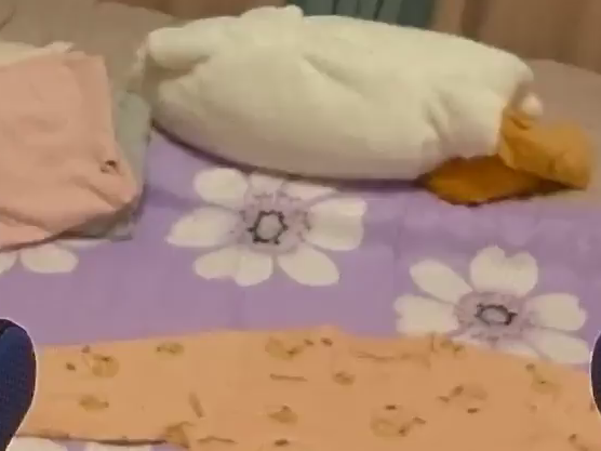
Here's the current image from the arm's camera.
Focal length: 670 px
Which way across the photo must the orange garment near <534, 155> be dragged so that it reaches the white pillow near <276, 87>? Answer right or left.
left
is the white pillow near <276, 87> more than 9.4 centimetres across
Write 1 for yes and 0 for no.
1
In image coordinates, must the orange garment near <534, 155> move up or down to reach the white pillow near <276, 87>?
up
